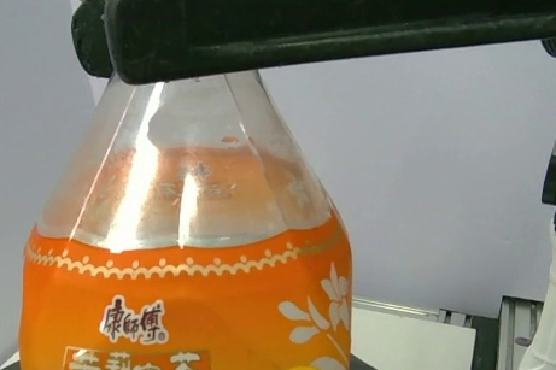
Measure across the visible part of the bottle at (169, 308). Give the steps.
Actual size ≈ 5.6 cm
Endpoints: (23, 308), (350, 308)
Size in pixels = 350 - 23 = 327 px
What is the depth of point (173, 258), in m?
0.080
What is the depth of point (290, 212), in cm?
8.6
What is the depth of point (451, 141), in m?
0.747
